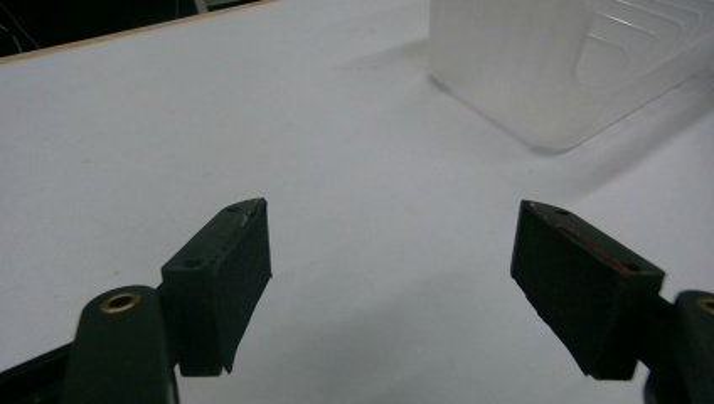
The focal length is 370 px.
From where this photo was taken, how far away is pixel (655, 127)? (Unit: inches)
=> About 9.9 inches
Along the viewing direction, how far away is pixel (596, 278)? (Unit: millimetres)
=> About 72 millimetres
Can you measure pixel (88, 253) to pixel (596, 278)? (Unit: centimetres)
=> About 22.2 centimetres
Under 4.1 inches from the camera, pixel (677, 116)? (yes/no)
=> No
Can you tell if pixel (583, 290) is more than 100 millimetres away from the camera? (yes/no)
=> No
